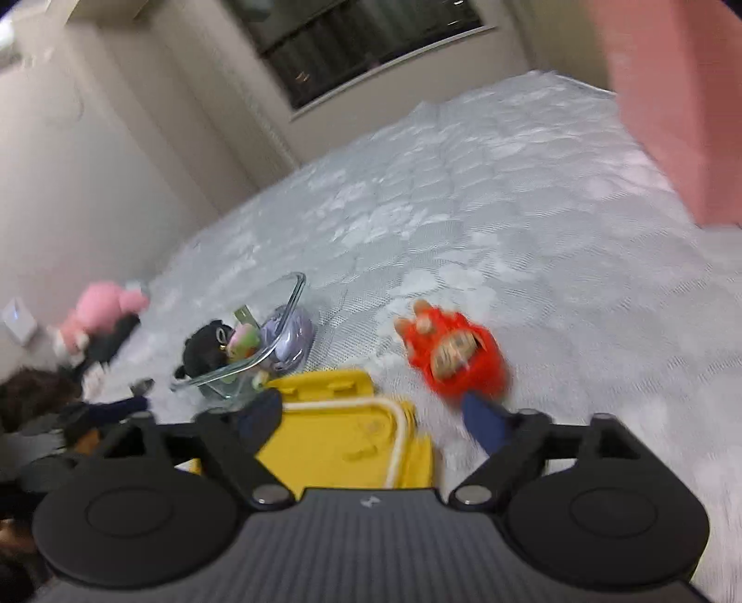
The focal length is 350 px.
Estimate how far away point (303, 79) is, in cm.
187.9
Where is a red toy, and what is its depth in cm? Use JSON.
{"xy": [457, 356], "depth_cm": 19.9}
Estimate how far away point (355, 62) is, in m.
1.76
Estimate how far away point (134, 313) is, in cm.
96.8
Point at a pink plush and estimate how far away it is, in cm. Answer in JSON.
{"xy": [104, 302], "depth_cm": 101.7}
